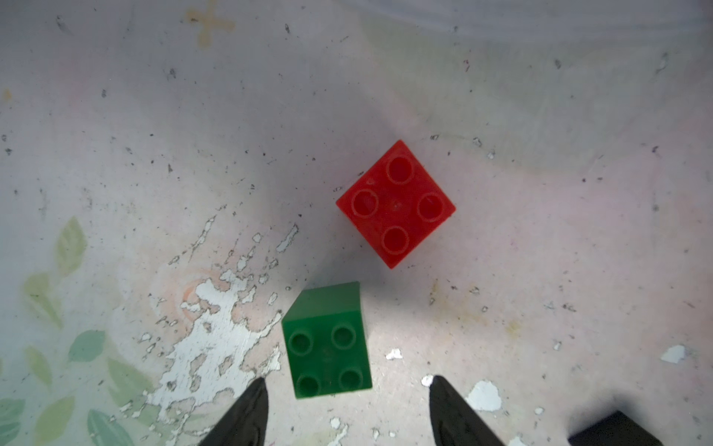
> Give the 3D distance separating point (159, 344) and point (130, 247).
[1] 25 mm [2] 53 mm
[2] 53 mm
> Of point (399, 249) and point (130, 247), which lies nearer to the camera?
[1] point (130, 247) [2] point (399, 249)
[2] point (399, 249)
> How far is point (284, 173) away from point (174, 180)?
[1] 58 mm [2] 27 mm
[1] 58 mm
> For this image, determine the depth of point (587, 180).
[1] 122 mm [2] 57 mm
[1] 122 mm
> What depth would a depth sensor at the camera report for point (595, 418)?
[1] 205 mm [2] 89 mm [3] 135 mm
[3] 135 mm
